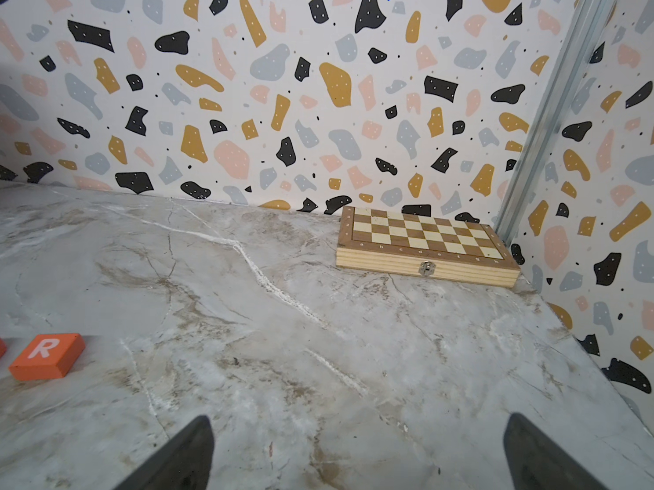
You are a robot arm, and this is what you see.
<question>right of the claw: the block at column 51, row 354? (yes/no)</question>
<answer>No</answer>
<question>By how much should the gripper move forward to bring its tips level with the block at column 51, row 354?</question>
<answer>Roughly 0.105 m</answer>
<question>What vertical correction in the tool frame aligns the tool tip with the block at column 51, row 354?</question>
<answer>Down: 0.070 m</answer>
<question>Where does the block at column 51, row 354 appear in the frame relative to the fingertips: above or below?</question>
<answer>Above</answer>
